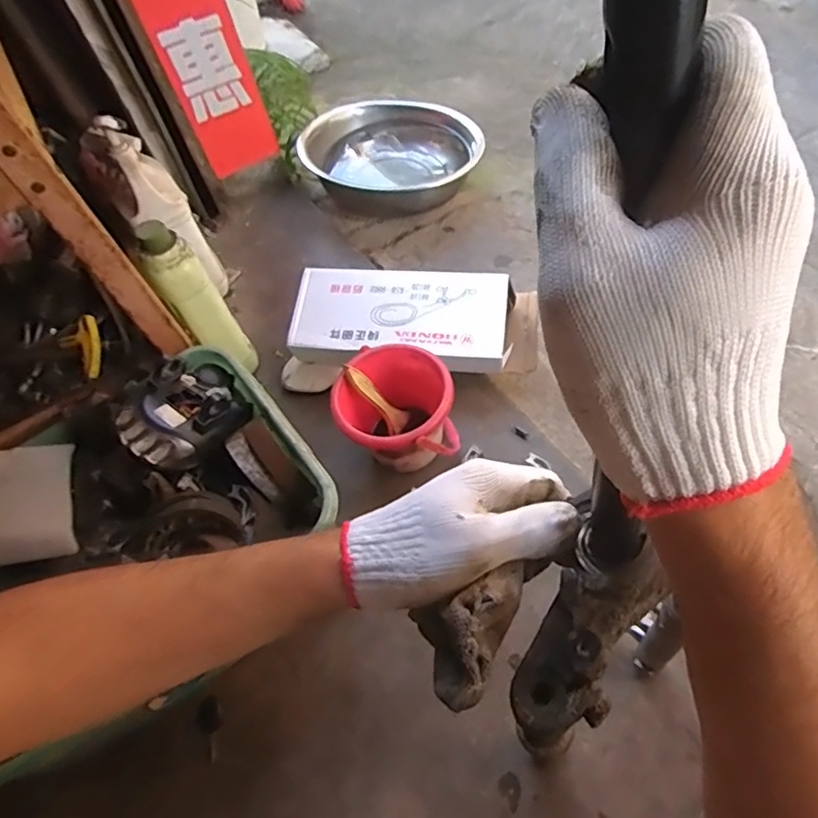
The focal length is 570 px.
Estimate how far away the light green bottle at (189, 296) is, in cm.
79.5
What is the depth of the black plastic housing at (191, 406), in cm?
68.0
